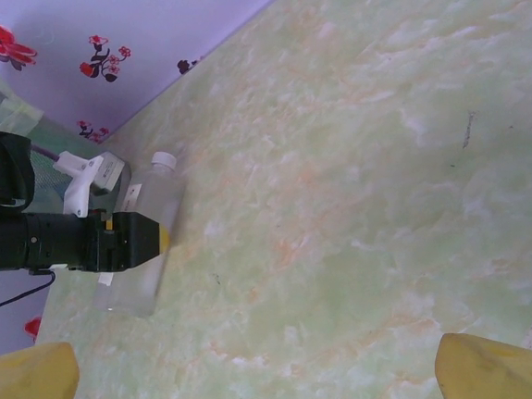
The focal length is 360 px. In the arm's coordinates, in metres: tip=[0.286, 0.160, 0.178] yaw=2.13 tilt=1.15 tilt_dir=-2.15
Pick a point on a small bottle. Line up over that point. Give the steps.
Small bottle: pixel (154, 192)
Spot straight below the gripper: (462, 390)
Gap right in the picture ≈ -0.261 m
Gap up in the picture ≈ 0.233 m
Picture right, in the arm's axes = (cos(yaw), sin(yaw)) = (cos(2.13), sin(2.13)) = (-0.531, 0.848)
Picture up, in the arm's axes = (-sin(yaw), cos(yaw)) = (-0.848, -0.531)
Move = gap right × picture right + gap up × picture up = -0.261 × (-0.531, 0.848) + 0.233 × (-0.848, -0.531) = (-0.059, -0.345) m
Target = tip + move = (0.286, 0.160) + (-0.059, -0.345) = (0.227, -0.185) m
Length of the move = √((-0.059)² + (-0.345)²) = 0.350 m
Lined up before moving (within 0.02 m)? 0.350 ≥ 0.02, so no
